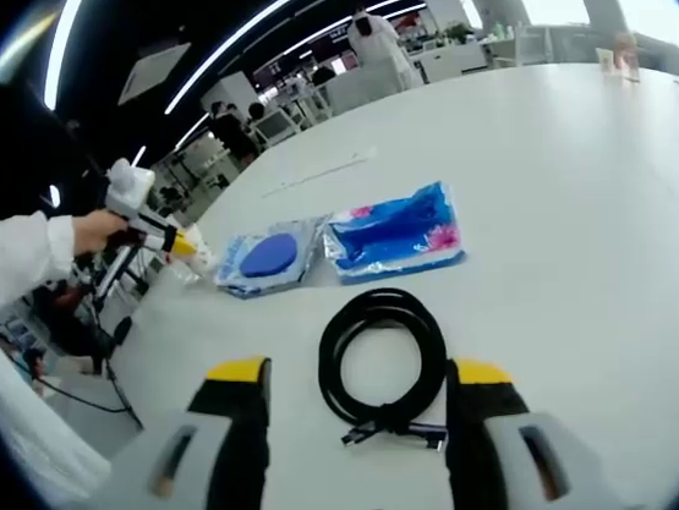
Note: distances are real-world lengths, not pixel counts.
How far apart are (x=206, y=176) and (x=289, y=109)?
2453 mm

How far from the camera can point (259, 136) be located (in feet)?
9.08

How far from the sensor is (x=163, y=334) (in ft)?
1.31

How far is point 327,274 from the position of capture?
285 millimetres

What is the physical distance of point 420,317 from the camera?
0.582ft

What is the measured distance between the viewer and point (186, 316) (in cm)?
39.6

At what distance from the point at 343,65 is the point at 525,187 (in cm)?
334.9

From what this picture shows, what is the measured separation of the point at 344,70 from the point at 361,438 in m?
3.52

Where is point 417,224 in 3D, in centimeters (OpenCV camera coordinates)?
(7.6, -3.0, 24.1)

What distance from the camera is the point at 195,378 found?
268 millimetres

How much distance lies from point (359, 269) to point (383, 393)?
0.12 metres

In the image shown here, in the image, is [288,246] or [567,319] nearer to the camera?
[567,319]

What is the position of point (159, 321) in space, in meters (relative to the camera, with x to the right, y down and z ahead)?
(-0.403, 0.148, 0.456)

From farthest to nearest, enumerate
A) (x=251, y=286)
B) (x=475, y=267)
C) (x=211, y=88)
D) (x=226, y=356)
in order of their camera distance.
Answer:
(x=211, y=88), (x=251, y=286), (x=226, y=356), (x=475, y=267)

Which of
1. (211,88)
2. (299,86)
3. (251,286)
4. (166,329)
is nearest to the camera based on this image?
(251,286)

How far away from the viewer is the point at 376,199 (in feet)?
1.13

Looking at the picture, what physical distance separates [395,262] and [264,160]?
0.94 m

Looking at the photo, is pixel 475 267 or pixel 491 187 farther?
pixel 491 187

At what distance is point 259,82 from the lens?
9.699 ft

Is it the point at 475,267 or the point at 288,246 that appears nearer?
the point at 475,267

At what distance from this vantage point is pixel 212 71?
3976mm

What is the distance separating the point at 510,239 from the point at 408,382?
0.15 metres

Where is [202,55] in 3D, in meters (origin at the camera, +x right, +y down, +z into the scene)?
(-2.382, -3.295, 2.850)
